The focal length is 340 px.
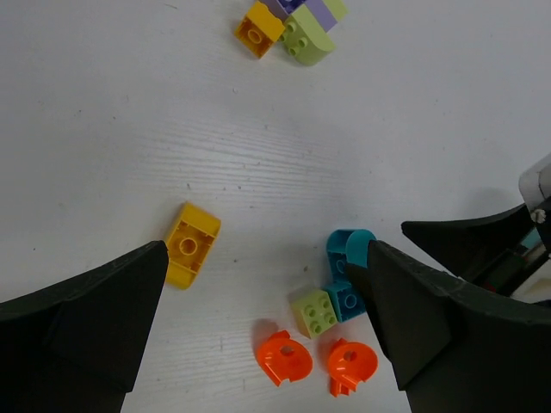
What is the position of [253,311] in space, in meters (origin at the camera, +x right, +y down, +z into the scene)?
(-0.021, 0.086, 0.292)

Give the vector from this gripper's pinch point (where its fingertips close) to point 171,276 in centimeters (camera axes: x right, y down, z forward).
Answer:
(-7.2, 3.2, 9.7)

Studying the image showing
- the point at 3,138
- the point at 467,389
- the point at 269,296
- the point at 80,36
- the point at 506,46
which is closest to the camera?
the point at 467,389

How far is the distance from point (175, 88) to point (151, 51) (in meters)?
0.033

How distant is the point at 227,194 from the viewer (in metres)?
0.287

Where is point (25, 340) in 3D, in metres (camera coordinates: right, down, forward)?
(-0.051, 0.026, 0.068)

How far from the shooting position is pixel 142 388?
25.0cm

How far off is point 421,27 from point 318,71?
0.574 ft

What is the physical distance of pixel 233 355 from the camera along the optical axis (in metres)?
0.282

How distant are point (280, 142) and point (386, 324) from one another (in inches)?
8.59

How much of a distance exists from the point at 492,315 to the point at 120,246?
241mm

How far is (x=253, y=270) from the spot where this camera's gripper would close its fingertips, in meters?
0.149

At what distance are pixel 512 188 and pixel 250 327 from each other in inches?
16.81

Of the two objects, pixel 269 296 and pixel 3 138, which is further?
pixel 269 296

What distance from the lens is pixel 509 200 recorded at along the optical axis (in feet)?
1.551

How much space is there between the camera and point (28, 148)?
0.738 feet

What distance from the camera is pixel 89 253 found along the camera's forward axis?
0.782ft

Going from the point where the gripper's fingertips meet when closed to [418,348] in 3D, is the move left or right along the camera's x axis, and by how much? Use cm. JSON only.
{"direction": "right", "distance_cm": 4.6}

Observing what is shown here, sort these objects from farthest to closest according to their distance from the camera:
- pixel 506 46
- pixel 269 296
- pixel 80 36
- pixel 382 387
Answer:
1. pixel 506 46
2. pixel 382 387
3. pixel 269 296
4. pixel 80 36

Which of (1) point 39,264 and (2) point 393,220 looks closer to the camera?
(1) point 39,264

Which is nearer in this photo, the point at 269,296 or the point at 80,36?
the point at 80,36

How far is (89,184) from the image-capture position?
24.0 centimetres

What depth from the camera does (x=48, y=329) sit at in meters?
0.074

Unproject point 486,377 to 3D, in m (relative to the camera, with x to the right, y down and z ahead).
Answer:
(0.041, 0.033, 0.066)

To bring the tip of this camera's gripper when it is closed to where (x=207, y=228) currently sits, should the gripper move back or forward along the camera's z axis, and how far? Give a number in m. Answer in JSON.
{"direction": "forward", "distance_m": 0.111}

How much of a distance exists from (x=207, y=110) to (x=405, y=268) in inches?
8.92

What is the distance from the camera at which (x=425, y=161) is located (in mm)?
399
